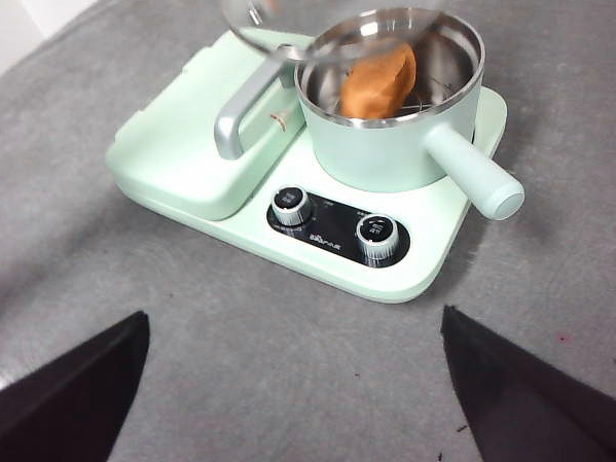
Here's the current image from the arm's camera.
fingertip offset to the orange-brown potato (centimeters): right by 6.9, then up by 3.0, then forward by 30.4
